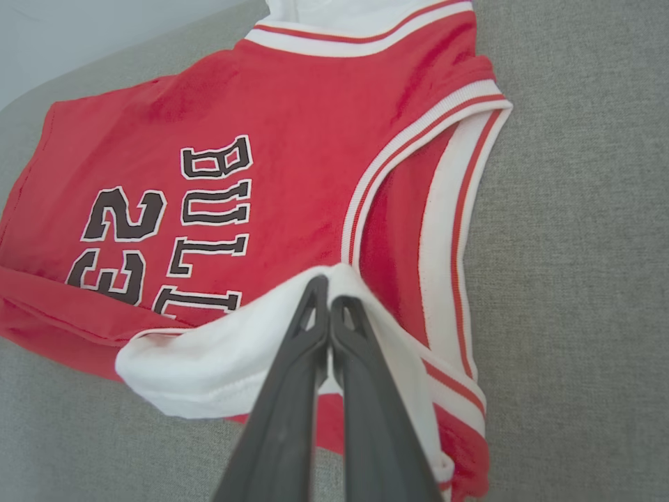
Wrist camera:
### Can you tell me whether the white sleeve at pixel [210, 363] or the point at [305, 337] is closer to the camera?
the point at [305, 337]

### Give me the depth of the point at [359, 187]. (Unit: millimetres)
178 millimetres

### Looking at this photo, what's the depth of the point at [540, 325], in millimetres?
137 millimetres

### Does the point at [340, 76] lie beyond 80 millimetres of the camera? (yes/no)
yes

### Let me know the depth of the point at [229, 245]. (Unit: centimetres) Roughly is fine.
20 centimetres

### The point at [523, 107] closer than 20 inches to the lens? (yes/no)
yes

